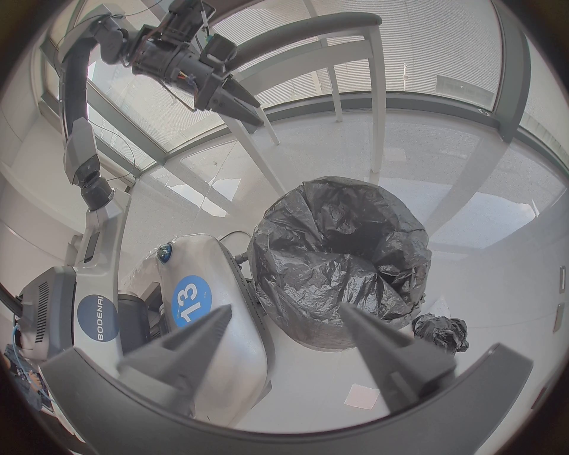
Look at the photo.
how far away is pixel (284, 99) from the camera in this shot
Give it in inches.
The camera is 29 in from pixel (284, 99).
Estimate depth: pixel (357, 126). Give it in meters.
Estimated at 0.57 m.
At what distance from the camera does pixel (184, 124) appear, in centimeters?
Somewhere near 104 cm.
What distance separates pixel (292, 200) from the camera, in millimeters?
Close to 239 mm.
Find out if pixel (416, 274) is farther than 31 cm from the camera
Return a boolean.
false
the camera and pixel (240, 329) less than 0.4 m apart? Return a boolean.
true
